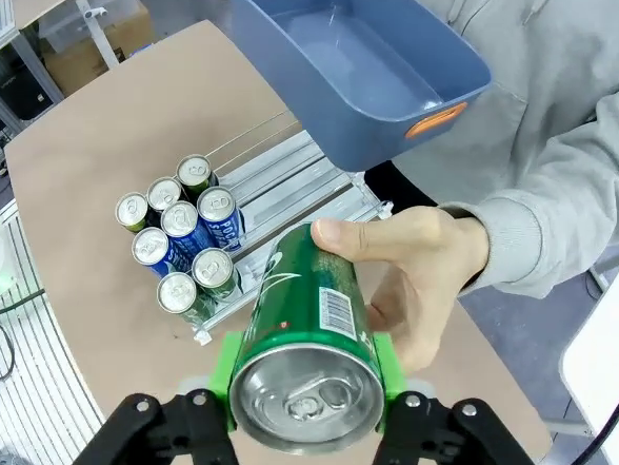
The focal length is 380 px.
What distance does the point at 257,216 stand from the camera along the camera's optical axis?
24.96 inches

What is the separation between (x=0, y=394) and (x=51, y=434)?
17.7cm

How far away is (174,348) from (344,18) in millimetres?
562

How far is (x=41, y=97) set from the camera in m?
1.49

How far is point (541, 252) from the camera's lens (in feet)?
0.82

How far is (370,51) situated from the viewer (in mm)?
460

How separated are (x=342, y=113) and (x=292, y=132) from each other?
1.312 feet

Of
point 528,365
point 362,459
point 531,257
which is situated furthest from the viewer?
point 528,365

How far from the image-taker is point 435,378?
21.86 inches

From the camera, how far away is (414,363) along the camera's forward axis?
0.21 m

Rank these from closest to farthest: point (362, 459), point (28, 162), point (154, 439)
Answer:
point (154, 439), point (362, 459), point (28, 162)

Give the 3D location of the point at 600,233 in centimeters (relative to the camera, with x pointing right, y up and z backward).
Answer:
(27.6, 0.2, -28.4)

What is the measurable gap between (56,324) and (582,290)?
7.105 feet

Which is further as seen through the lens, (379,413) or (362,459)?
(362,459)

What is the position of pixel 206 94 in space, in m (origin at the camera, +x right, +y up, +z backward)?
(-0.210, 0.287, -0.730)

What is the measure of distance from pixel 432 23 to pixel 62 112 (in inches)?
31.00

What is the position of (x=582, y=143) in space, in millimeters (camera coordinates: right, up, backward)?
(297, 99, -328)

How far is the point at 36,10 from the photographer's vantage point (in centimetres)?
106.6

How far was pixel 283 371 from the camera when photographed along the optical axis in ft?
0.35

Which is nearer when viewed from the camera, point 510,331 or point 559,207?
point 559,207

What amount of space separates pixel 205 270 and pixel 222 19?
82.02 inches

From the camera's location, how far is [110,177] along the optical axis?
0.66 meters

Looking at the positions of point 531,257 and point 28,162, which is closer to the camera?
point 531,257
